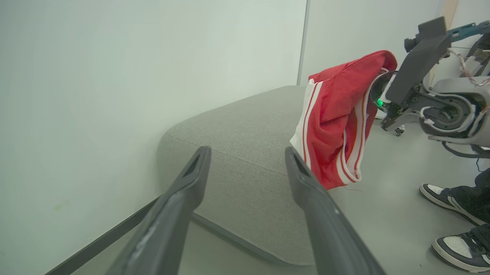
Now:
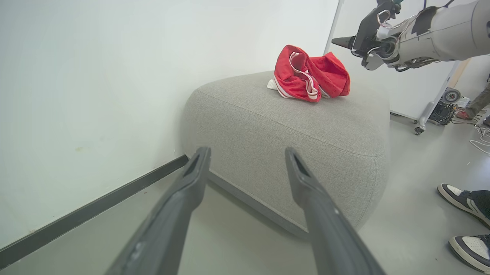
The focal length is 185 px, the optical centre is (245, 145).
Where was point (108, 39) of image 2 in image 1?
[73, 106]
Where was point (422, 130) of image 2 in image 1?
[402, 131]
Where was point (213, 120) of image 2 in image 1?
[181, 160]
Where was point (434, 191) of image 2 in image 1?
[416, 193]
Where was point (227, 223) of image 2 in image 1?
[209, 257]
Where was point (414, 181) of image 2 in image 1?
[396, 185]
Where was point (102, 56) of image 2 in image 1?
[69, 121]
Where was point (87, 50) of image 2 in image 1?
[54, 119]
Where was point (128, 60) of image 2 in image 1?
[95, 119]
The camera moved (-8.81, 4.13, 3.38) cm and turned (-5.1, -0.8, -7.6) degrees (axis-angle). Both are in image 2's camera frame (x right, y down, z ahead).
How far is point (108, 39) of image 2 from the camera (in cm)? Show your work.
Match in image 1: (73, 106)
Lens distortion: too large to triangulate
Depth by eye ≈ 36.7 cm
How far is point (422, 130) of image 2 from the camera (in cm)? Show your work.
Match in image 1: (402, 131)
Lens distortion: too large to triangulate
Depth by eye ≈ 140.5 cm
